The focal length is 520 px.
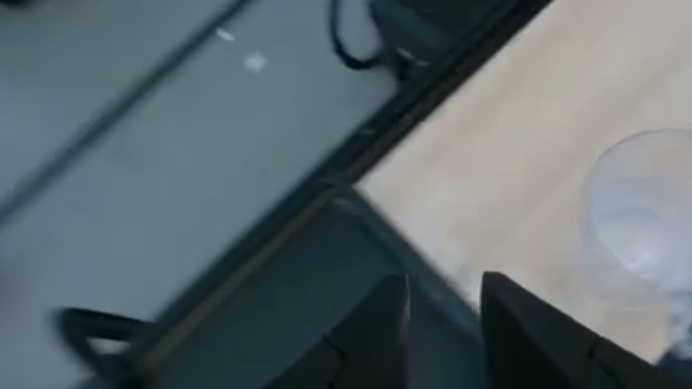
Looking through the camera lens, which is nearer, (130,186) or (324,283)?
(324,283)

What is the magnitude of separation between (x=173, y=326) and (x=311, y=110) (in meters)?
1.065

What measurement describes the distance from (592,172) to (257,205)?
1214mm

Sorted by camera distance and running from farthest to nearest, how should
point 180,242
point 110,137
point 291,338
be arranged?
point 110,137
point 180,242
point 291,338

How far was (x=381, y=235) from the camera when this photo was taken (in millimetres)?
304

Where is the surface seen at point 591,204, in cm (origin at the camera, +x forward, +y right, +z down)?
(28.9, 14.5, 0.5)

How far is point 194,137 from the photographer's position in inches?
62.36

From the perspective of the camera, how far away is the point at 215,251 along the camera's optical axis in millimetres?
1433

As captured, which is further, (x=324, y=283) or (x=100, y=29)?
(x=100, y=29)

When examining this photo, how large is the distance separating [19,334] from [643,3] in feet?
5.637

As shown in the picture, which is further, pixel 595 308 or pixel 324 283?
pixel 324 283

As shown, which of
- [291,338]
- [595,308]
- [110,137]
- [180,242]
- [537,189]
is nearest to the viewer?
[595,308]

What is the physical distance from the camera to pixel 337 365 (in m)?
0.066

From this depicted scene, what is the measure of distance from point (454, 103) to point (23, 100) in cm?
190.0

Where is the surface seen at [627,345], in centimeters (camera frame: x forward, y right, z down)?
(25.8, 15.1, 8.1)

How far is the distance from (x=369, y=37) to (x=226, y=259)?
1.018m

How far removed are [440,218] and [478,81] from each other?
0.095 metres

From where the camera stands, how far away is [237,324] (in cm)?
49.0

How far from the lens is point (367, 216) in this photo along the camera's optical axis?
31.0 cm

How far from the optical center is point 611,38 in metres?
0.317

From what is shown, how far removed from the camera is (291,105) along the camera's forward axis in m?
1.527

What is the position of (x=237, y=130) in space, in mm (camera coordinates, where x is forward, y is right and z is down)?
(1549, -313, -184)

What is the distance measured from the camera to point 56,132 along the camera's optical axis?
174.1cm
